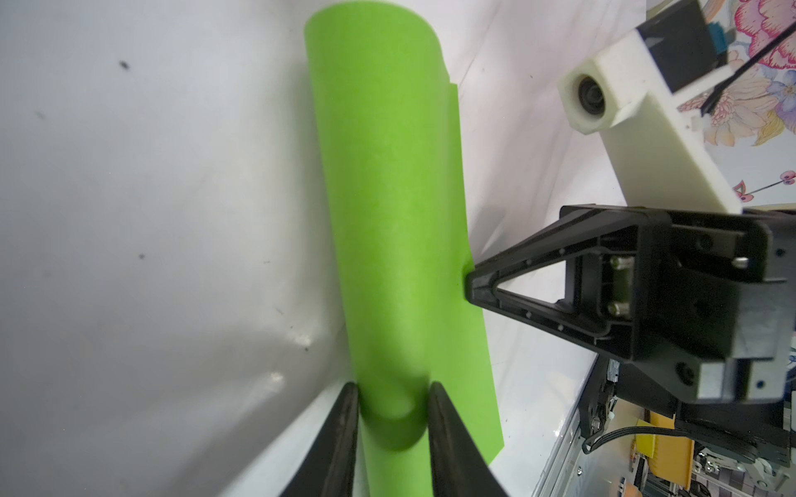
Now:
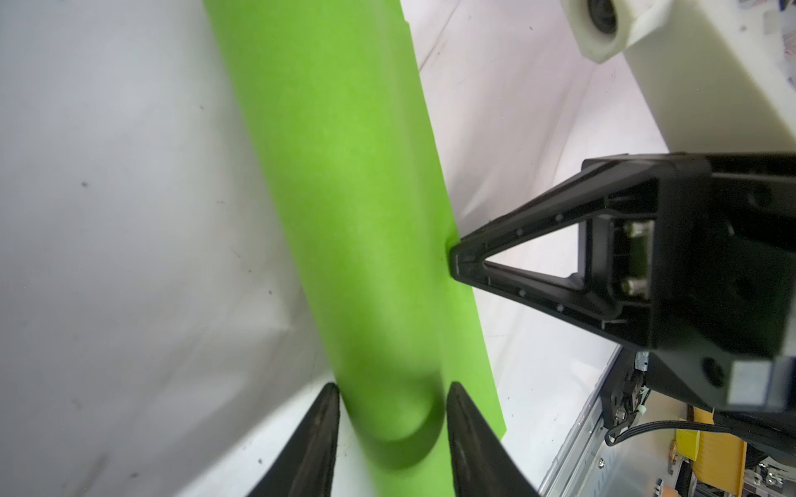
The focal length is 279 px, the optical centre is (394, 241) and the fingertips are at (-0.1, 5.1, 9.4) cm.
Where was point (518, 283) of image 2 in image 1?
[525, 306]
